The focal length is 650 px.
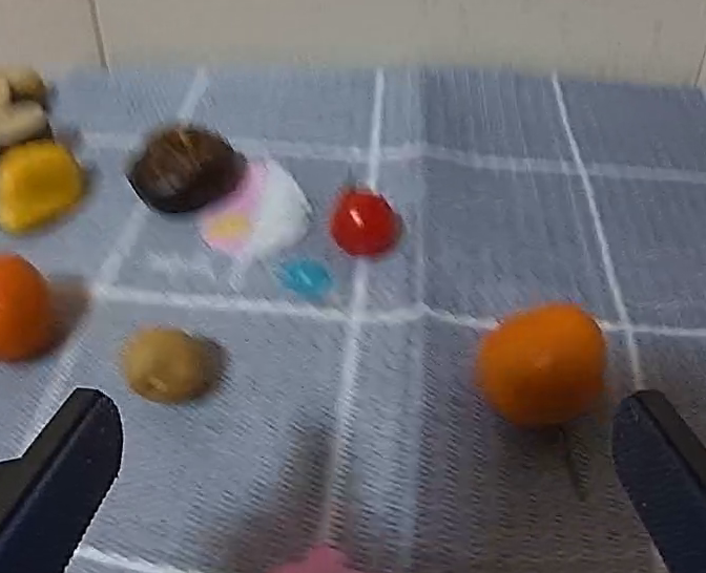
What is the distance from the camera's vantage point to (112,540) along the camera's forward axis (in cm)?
17.9

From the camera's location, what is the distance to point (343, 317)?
241 mm

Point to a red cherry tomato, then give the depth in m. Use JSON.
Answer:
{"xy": [361, 220], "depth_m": 0.251}

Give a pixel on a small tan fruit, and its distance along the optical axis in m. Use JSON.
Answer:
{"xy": [165, 362], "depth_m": 0.202}

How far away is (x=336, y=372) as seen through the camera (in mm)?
225

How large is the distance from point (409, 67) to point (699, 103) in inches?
7.33

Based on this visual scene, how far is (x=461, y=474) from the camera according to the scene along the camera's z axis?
0.645 ft

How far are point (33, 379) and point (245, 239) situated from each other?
0.347 ft

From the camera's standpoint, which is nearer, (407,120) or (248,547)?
(248,547)

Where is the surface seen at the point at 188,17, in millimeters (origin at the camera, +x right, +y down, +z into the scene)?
(-101, -161, 360)

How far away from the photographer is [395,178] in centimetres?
29.9

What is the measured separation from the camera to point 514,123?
1.089 feet

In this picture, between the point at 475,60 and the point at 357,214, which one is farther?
the point at 475,60

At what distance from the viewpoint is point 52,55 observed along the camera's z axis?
1.246 feet

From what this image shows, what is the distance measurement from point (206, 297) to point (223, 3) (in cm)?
20.2

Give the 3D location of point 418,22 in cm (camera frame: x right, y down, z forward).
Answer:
(3.8, -15.4, 35.5)

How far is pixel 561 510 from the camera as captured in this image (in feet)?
0.61

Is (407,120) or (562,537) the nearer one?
(562,537)

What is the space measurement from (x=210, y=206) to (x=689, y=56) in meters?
0.31
